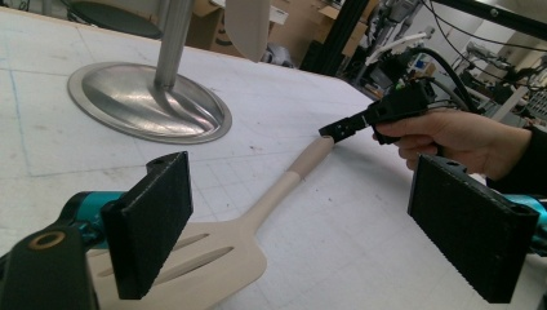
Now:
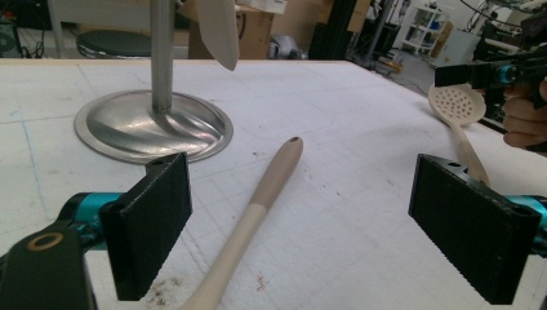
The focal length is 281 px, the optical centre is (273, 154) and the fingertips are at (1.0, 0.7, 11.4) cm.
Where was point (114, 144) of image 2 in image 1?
[109, 111]
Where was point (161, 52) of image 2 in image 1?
[175, 31]
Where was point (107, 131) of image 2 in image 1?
[103, 97]
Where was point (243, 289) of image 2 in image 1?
[235, 279]
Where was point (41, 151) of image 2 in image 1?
[29, 104]
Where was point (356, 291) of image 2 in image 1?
[344, 294]
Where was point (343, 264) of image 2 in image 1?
[333, 267]
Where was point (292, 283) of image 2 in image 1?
[283, 279]
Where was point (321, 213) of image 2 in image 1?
[314, 215]
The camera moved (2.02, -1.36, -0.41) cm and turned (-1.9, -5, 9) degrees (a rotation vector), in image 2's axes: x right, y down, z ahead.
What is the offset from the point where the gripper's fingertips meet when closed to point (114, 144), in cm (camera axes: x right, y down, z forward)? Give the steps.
Match in image 1: (109, 111)
Lens distortion: small
Without the rotation = (109, 111) rotated by (1.9, 5, -9) degrees = (135, 127)
Disparity in x = 135 − 114 = 21 px
Pixels from centre = 135 − 273 = -138 px
Depth = (focal length × move right − pixels from centre × move ahead) / disparity = (281 × 2.02 − (-138) × (-0.41)) / 21 = (567.62 − 56.58) / 21 = 511.04 / 21 = 24.3 cm
Right of the camera ≈ -13.9 cm
Down from the camera ≈ -0.9 cm
Offset = (right, down, depth) − fingertips = (-13.9, -0.9, 24.3) − (1.0, 0.7, 11.4) = (-14.9, -1.6, 12.9) cm
Between the fingers? no
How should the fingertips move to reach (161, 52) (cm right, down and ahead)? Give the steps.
Match in image 1: (175, 31)
Lens distortion: small
Without the rotation = (175, 31) rotated by (1.9, 5, -9) degrees = (182, 38)
Disparity in x = 182 − 161 = 21 px
Pixels from centre = 182 − 273 = -91 px
Depth = (focal length × move right − pixels from centre × move ahead) / disparity = (281 × 2.02 − (-91) × (-0.41)) / 21 = (567.62 − 37.31) / 21 = 530.31 / 21 = 25.3 cm
Right of the camera ≈ -10.2 cm
Down from the camera ≈ -9.3 cm
Offset = (right, down, depth) − fingertips = (-10.2, -9.3, 25.3) − (1.0, 0.7, 11.4) = (-11.2, -10.0, 13.9) cm
Between the fingers? no
